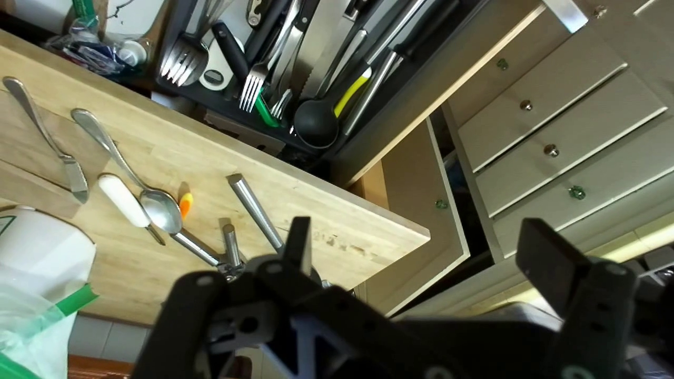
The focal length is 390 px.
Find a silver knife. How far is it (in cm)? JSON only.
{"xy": [15, 86], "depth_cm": 41.9}
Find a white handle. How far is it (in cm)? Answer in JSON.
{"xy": [118, 192], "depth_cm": 54.1}
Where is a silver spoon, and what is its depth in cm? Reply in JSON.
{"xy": [158, 201], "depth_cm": 56.1}
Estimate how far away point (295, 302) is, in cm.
9.5
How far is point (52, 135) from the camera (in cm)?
47.3
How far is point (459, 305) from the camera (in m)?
1.063
